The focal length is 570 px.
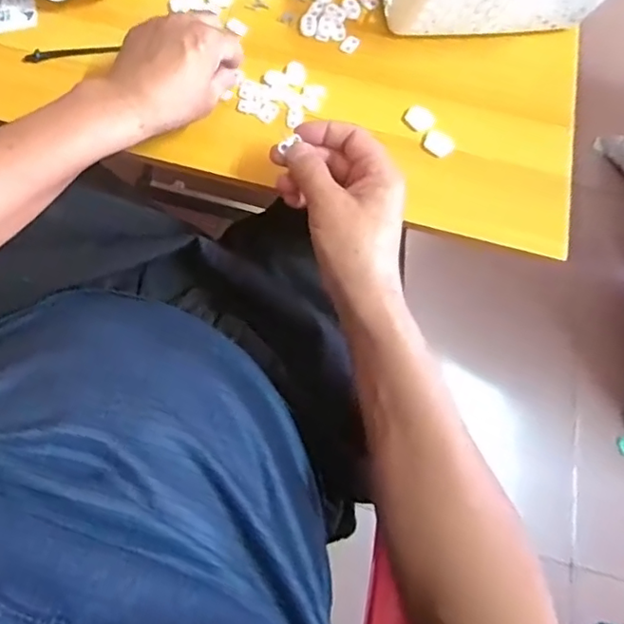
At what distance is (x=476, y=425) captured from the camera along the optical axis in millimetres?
1182

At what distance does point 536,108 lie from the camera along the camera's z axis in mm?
503

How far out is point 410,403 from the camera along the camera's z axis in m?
0.386

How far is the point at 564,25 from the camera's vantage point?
51.8 centimetres

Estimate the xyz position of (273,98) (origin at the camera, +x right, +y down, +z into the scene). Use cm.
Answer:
(-3.6, -18.8, 47.3)

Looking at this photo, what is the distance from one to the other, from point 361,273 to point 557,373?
77.8 centimetres

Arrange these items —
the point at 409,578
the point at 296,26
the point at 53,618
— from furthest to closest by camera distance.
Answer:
the point at 296,26, the point at 409,578, the point at 53,618

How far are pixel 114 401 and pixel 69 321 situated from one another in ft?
0.326

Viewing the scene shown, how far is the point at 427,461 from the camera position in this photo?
0.387 meters

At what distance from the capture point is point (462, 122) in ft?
1.619

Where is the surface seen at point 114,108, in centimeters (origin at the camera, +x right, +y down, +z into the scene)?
(-13.9, -14.3, 36.0)

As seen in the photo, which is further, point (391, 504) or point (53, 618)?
point (391, 504)

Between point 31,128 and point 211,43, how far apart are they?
145mm

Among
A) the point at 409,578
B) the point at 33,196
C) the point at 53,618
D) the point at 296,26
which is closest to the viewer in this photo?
the point at 53,618

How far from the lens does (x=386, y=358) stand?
0.387 m

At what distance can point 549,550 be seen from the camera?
1.033 m

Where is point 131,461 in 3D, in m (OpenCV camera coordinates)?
(-0.099, 0.076, 0.307)

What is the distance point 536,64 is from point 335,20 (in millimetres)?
176

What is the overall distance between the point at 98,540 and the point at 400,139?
1.244 ft

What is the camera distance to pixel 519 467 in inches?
43.50

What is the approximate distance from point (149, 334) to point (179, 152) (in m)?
0.159
